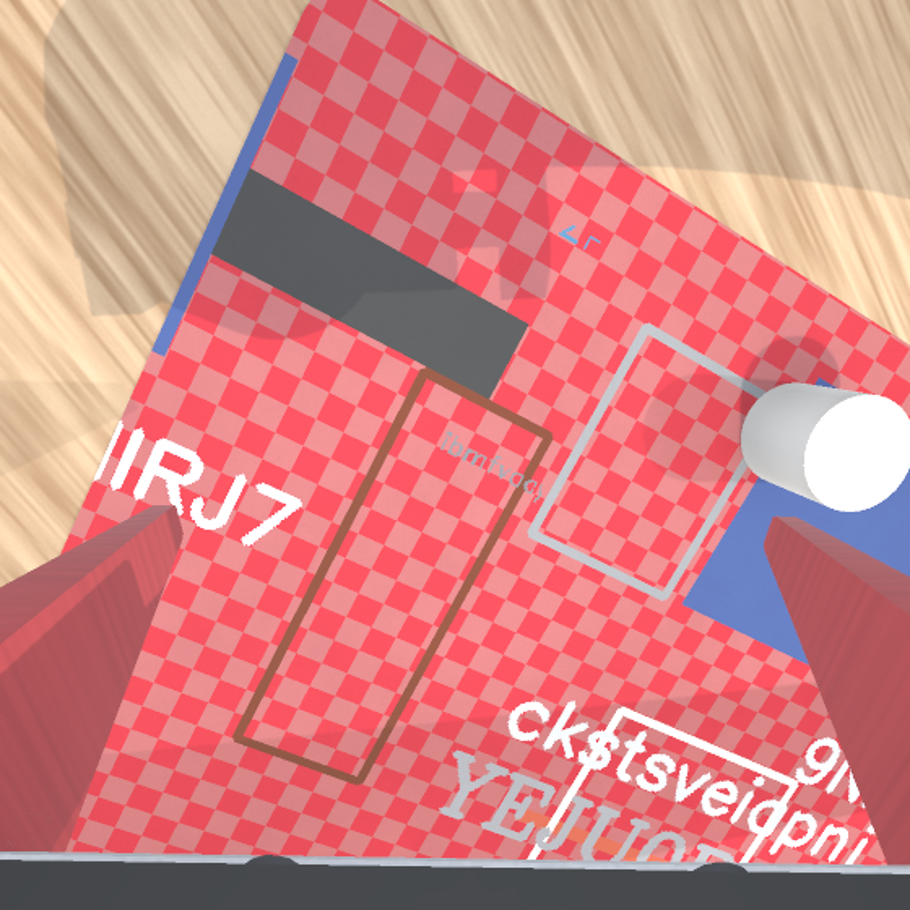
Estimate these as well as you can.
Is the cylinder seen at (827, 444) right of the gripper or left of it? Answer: Right, that's it.
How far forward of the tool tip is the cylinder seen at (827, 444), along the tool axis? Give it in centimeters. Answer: 8.1 centimeters in the pointing direction.
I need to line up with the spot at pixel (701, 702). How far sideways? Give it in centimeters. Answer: About 9.3 centimeters to the right, I think.
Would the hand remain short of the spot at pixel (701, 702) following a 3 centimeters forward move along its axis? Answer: yes
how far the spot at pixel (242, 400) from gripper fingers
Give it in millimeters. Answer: 121 millimeters in a straight line.
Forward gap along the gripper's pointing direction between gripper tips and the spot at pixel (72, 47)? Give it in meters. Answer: Around 0.122 meters to go.
